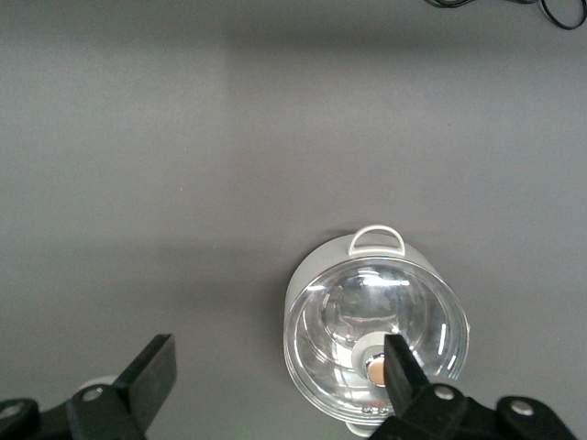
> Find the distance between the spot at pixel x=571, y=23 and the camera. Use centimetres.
50.6
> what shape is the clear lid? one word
Round
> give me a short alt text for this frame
A white pot with a clear lid sits on a plain grey surface between two black gripper fingers.
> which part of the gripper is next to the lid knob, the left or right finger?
The right finger is next to the lid knob.
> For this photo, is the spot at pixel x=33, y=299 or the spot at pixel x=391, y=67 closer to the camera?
spot at pixel x=391, y=67
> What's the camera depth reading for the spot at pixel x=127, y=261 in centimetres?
58.5
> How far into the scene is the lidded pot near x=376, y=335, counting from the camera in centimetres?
42.1
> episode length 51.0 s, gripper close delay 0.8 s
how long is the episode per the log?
The episode is 51.0 s long.
